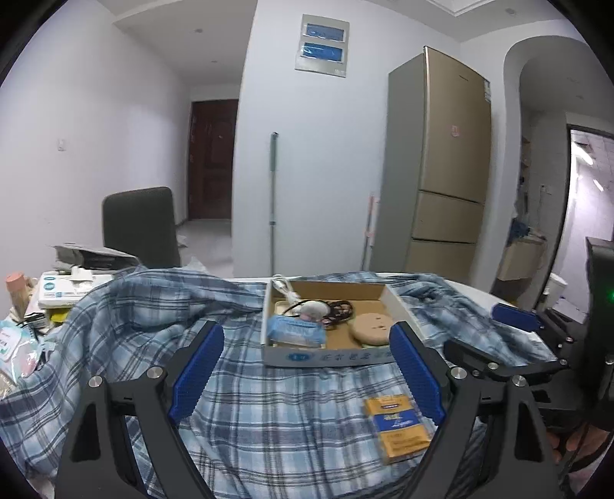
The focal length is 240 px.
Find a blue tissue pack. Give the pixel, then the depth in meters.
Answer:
[295, 331], 0.324 meters

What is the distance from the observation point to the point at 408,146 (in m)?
1.090

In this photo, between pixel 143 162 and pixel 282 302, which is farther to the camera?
pixel 143 162

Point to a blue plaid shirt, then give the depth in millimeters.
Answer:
[134,318], 273 millimeters

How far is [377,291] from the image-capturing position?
47.4cm

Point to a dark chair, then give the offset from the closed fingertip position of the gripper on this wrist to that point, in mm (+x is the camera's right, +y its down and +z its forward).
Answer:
(139, 226), offset (-716, -175, 691)

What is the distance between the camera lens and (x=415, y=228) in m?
1.096

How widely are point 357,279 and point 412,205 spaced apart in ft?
2.472

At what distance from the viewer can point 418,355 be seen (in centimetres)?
8.6

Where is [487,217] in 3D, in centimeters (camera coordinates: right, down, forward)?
(127.8, -29.6, 128.6)

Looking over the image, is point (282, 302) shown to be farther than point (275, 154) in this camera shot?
No

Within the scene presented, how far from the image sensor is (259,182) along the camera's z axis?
1.367 m

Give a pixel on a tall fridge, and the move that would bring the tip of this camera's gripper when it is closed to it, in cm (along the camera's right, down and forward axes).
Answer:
(449,173), offset (73.4, -47.7, 86.4)

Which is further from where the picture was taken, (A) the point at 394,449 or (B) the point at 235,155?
(B) the point at 235,155

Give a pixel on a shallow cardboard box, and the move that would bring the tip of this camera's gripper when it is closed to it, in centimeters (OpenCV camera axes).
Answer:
(330, 359), offset (3.2, 9.8, 16.3)

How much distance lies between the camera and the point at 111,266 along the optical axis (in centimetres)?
38.3

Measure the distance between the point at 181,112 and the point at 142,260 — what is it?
3250mm

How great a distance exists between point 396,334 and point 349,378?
211 millimetres

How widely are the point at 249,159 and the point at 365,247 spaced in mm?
859

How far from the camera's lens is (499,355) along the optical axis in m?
0.293

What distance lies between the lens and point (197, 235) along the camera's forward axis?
3.198 m

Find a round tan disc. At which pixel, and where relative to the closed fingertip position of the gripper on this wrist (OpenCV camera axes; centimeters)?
(371,329), offset (10.3, 7.6, 22.2)

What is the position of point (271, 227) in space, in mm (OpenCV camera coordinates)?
(-218, -202, 1454)
